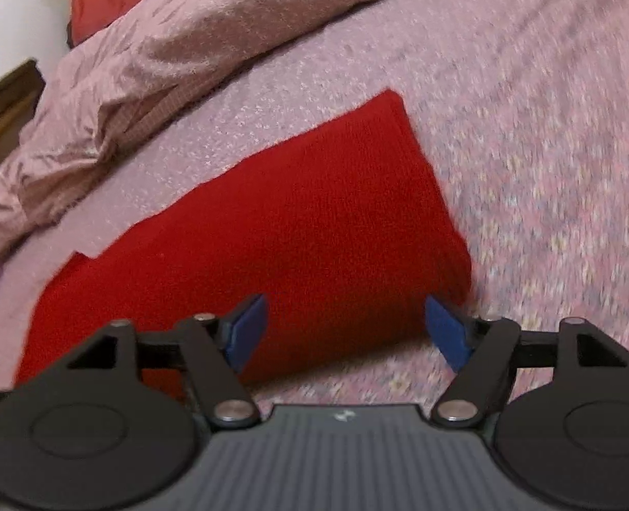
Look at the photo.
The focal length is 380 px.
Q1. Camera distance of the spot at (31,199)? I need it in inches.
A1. It's about 27.0 in away.

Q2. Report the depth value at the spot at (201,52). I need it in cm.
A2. Depth: 59.0 cm.

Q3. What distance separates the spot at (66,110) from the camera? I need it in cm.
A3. Roughly 67.9 cm from the viewpoint.

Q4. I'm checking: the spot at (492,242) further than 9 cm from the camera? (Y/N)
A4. Y

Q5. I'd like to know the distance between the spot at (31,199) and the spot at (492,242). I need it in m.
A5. Just about 0.898 m.

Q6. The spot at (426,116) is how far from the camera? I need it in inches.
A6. 11.6 in or so.

